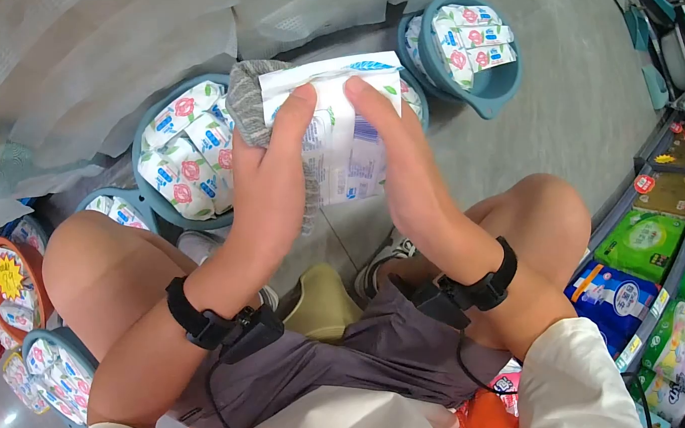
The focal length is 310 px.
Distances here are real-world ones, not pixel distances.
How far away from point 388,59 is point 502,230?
0.821 feet

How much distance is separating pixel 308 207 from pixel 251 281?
83 millimetres

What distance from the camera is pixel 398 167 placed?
0.22 meters

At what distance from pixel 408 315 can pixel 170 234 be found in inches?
20.64

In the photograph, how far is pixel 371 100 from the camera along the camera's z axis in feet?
0.67

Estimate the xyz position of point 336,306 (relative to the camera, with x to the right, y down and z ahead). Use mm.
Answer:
(-12, 184, 595)

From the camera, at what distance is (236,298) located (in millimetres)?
221

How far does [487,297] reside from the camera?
0.26m

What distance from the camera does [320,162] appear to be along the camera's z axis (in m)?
0.25

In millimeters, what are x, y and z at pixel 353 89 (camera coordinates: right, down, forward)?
(8, -87, 203)

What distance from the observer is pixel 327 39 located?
691mm

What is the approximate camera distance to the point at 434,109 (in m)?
0.76

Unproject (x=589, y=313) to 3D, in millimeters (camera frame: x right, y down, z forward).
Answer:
(764, 289, 683)

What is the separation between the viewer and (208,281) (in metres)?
0.21

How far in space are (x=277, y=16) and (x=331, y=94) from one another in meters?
0.27

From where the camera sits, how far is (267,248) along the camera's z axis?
0.21 metres
